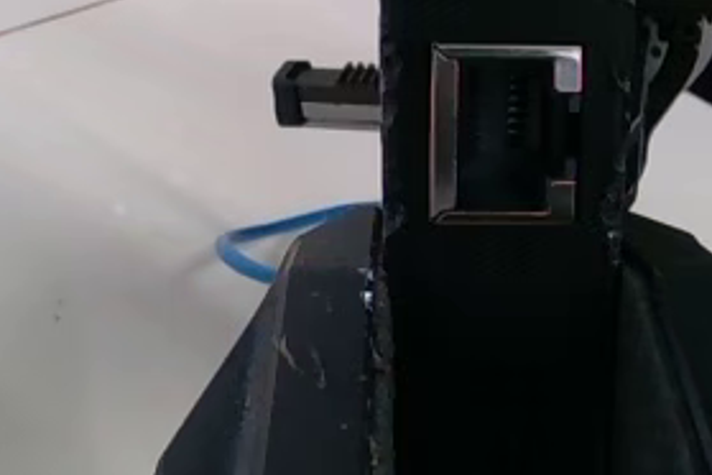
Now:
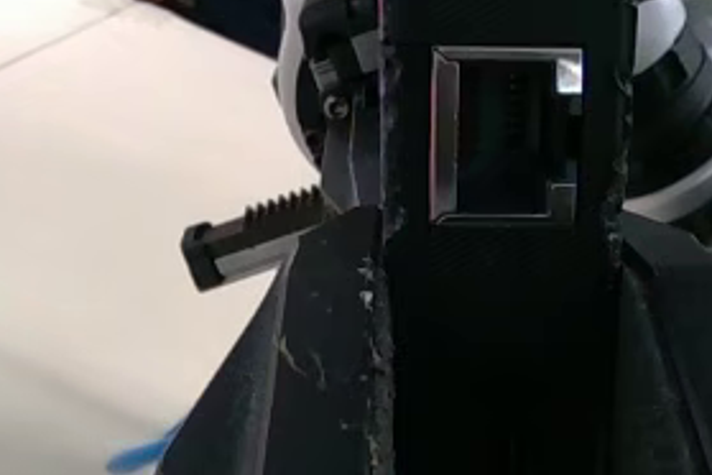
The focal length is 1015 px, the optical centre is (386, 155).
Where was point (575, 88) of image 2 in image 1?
moved
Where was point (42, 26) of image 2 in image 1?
out of view
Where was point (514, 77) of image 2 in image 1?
moved
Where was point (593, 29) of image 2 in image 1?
on the gripper
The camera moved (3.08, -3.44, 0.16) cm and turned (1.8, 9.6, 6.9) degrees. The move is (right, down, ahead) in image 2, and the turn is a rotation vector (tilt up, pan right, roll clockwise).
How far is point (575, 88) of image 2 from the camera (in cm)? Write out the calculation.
In image 1: it moved, so can't triangulate
Estimated depth ≈ 8.7 cm
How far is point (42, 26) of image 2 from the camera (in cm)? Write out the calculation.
In image 1: out of view, so can't triangulate
Estimated depth ≈ 67.9 cm
